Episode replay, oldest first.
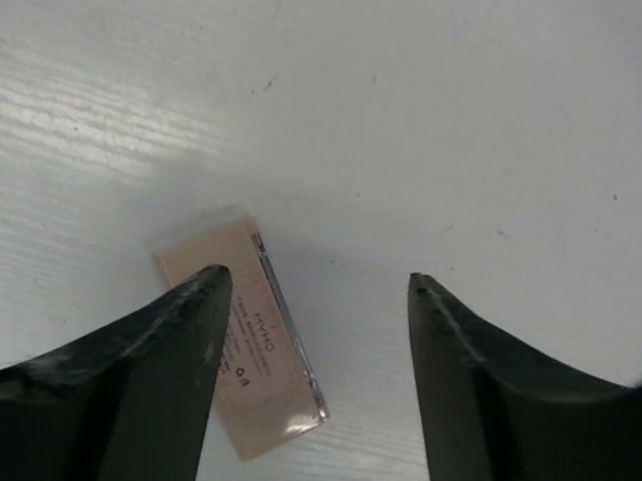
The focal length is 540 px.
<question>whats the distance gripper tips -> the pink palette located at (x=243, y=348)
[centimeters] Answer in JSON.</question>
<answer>{"value_cm": 10.8}</answer>
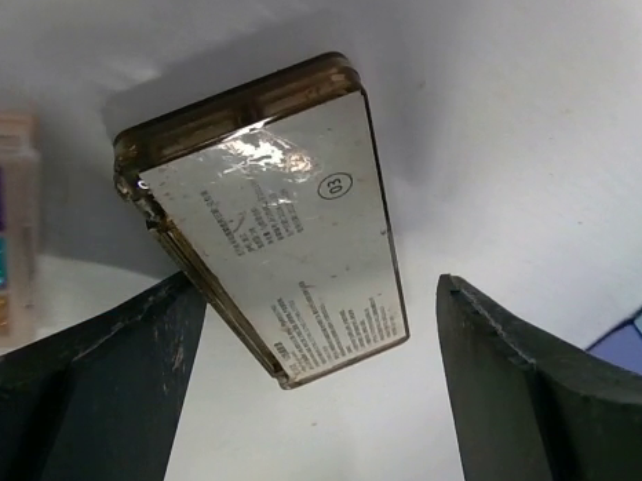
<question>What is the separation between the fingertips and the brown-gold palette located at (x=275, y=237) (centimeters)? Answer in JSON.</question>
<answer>{"value_cm": 3.2}</answer>
